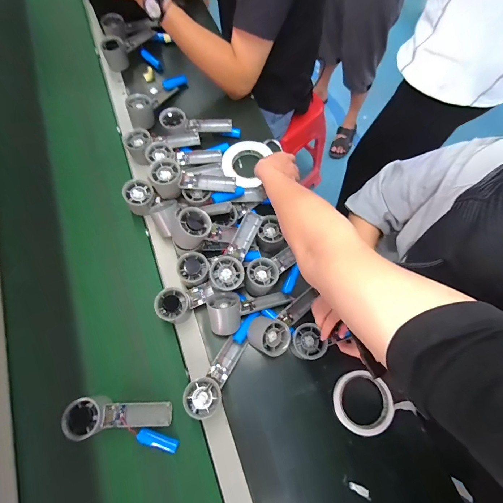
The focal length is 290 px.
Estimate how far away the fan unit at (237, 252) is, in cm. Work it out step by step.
Opposite edges: (252, 211), (218, 289)
Physical size ~ 15.3 cm
Size in the image = sqrt((252 - 218)**2 + (289 - 211)**2) = 85 px
Distance = focal length * physical size / size in the image = 290 * 15.3 / 85 = 52.2 cm
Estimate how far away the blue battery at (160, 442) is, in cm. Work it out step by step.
Opposite edges: (136, 433), (178, 446)
Physical size ~ 7.1 cm
Size in the image = sqrt((178 - 136)**2 + (446 - 433)**2) = 44 px
Distance = focal length * physical size / size in the image = 290 * 7.1 / 44 = 46.8 cm
